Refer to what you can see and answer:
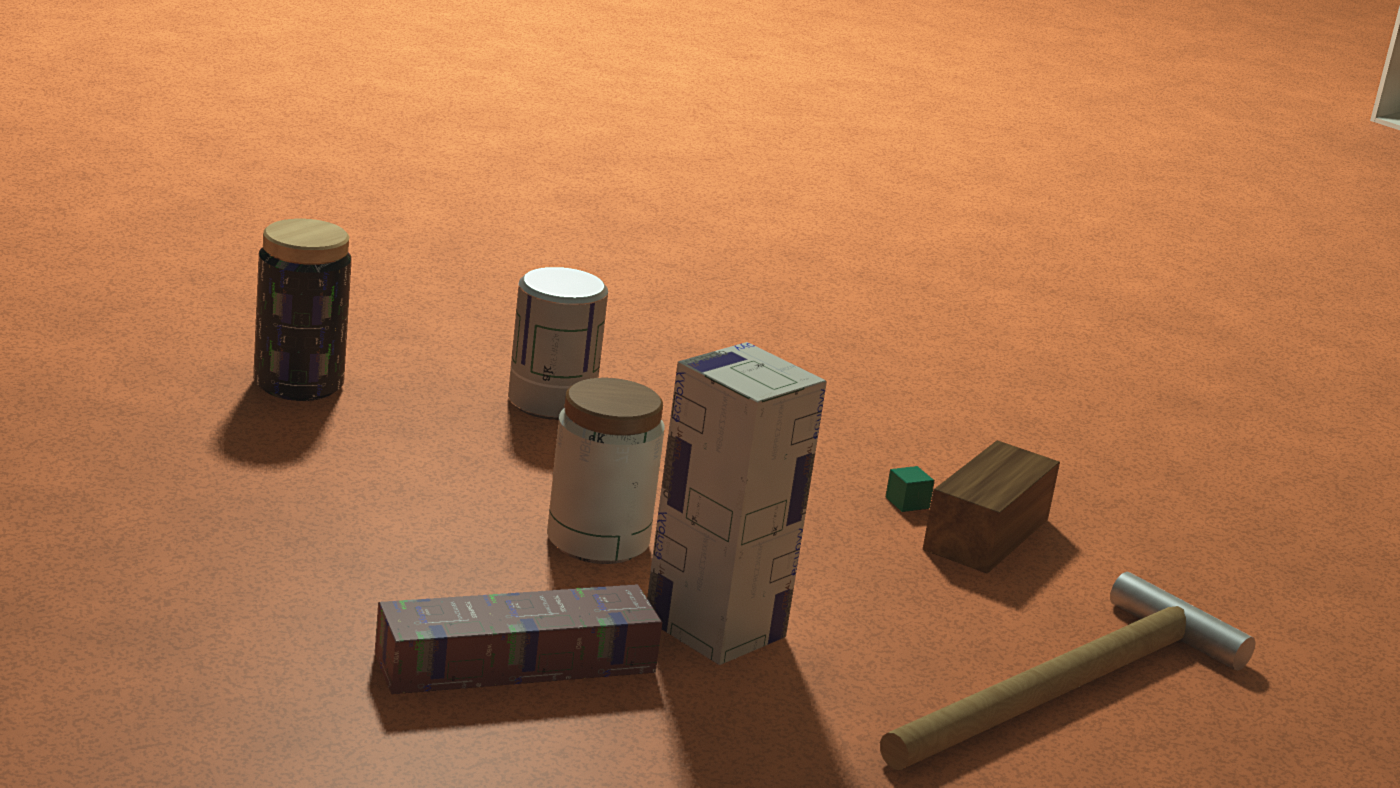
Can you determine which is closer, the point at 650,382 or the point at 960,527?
the point at 960,527

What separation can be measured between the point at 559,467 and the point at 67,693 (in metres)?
0.389

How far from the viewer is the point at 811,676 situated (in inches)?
58.17

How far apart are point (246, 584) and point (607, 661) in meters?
0.262

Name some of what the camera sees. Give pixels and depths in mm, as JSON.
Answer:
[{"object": "block", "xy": [909, 488], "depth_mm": 1718}, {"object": "jar", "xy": [606, 470], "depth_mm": 1549}]

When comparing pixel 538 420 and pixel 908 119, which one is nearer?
pixel 538 420

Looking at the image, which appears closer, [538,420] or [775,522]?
[775,522]

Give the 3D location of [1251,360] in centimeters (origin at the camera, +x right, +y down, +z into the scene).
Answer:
(54.0, -3.3, 212.7)

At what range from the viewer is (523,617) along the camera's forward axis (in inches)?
56.03

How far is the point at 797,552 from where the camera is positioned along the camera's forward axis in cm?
149.2

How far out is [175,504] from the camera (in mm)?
1590

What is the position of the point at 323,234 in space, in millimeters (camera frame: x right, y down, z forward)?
(-303, -128, 1751)

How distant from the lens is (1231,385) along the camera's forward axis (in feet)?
6.760

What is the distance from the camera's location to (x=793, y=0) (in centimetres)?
327.2

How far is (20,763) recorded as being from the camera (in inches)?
50.26

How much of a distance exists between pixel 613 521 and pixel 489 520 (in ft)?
0.370

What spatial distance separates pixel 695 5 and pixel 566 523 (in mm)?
1726

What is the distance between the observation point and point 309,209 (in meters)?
2.190
